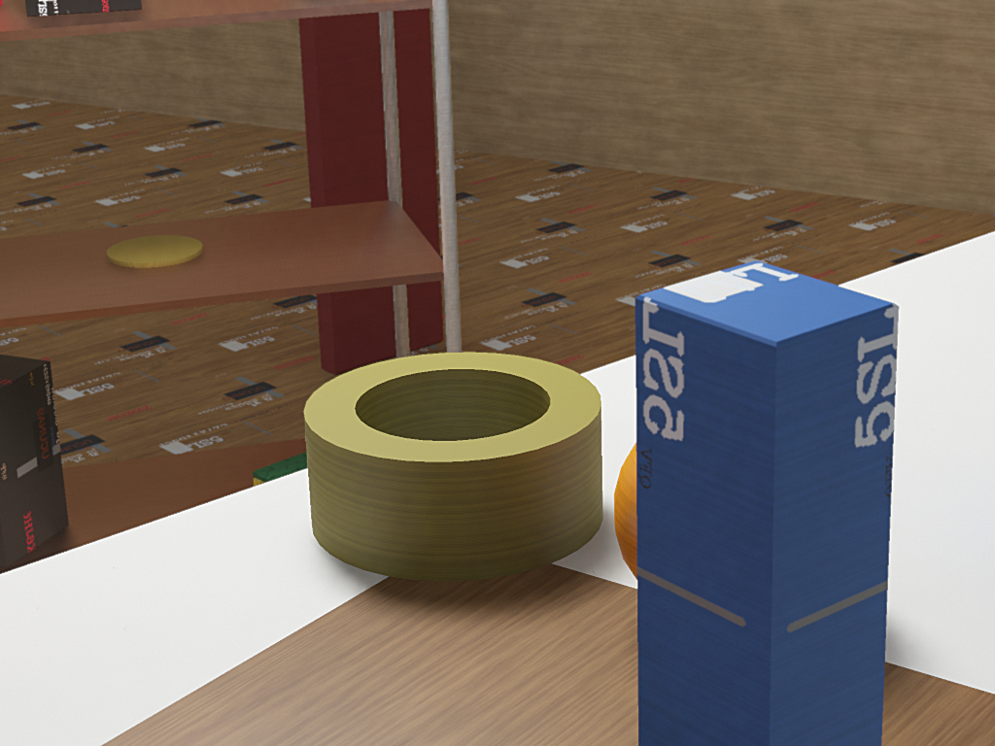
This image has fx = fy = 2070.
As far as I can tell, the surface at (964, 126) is 3.56 m from the camera.
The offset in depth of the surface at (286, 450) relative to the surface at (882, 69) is -1.55 m.
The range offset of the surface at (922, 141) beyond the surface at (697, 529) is 3.12 m.
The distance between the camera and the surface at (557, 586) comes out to 0.76 m.
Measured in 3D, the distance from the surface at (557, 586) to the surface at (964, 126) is 2.95 m.
